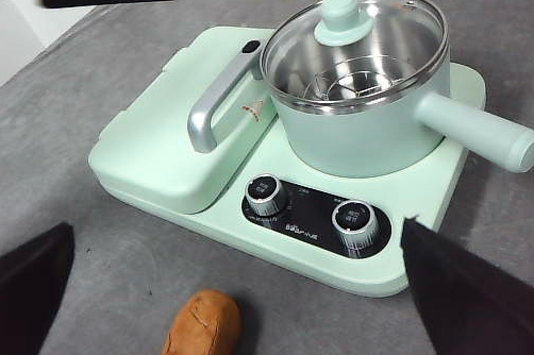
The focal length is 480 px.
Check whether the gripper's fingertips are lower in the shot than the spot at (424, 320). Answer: no
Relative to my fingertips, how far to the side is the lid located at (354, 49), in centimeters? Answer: right by 10.0 cm
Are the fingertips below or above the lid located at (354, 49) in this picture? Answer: below
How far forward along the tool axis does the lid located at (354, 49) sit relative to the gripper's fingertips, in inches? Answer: 11.8 in
